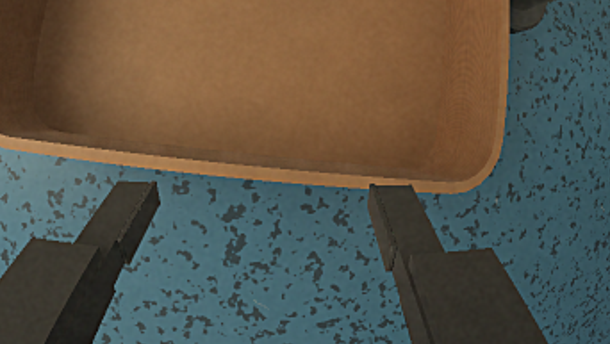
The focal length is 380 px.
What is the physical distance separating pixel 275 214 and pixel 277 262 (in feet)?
0.120

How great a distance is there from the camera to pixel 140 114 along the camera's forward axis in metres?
0.235

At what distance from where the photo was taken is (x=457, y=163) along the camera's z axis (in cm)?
23.6

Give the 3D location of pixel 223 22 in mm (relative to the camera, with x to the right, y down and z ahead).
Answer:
(-55, -101, 237)

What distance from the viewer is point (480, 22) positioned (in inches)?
8.72

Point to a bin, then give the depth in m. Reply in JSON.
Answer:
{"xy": [248, 2], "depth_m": 0.238}

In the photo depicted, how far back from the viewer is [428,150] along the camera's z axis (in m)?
0.278

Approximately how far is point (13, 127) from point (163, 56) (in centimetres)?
11.0

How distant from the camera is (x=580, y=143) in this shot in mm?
317

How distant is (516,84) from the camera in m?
0.291

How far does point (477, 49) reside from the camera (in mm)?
227

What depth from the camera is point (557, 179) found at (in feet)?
1.034

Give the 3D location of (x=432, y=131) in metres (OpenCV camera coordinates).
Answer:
(0.098, -0.030, 0.277)

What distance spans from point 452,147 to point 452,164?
2.0 cm
